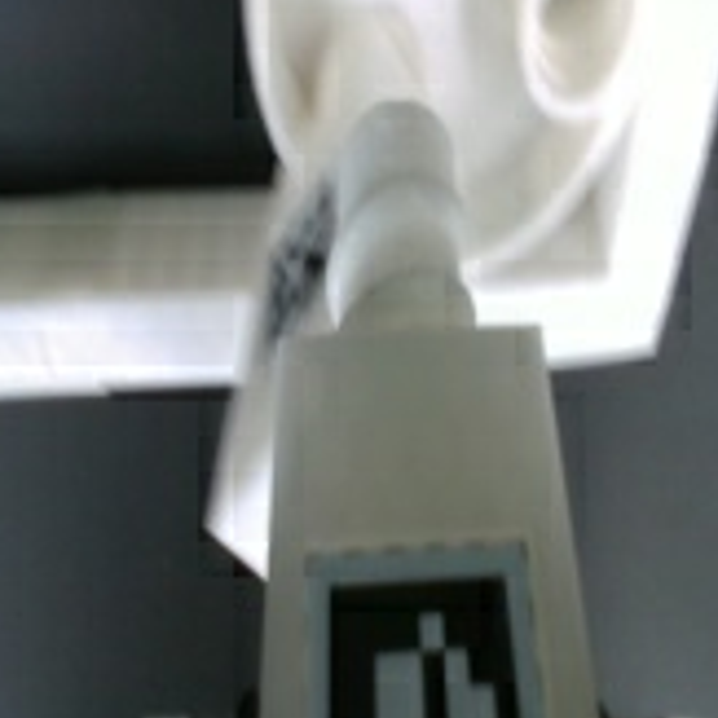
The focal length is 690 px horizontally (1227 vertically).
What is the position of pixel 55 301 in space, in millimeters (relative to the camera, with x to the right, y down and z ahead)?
(-88, -9, 206)

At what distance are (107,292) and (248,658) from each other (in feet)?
0.49

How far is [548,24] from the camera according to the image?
0.19 metres

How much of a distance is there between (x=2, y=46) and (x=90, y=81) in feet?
0.08

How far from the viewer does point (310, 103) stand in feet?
0.63

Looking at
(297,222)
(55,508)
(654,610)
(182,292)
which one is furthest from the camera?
(654,610)

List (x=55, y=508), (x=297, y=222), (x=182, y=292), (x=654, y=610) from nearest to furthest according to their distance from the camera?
(x=297, y=222) < (x=182, y=292) < (x=55, y=508) < (x=654, y=610)

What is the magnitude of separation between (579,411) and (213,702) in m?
0.19

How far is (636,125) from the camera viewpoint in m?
0.19

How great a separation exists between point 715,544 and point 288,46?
0.23 meters

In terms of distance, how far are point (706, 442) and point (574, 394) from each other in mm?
60

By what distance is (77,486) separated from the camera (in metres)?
0.27

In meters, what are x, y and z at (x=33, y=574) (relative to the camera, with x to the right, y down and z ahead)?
(-0.136, 0.051, 0.295)

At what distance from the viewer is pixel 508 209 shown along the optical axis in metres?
0.21

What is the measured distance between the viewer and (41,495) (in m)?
0.28

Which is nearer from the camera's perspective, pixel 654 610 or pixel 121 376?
pixel 121 376

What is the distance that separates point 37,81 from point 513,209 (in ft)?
0.47

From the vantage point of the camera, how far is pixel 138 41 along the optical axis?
206 mm

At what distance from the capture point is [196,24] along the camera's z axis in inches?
8.02

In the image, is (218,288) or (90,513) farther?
(90,513)

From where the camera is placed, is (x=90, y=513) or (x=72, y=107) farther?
(x=90, y=513)

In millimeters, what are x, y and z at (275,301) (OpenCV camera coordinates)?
(-21, -8, 173)

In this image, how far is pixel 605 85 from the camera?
18.5 cm
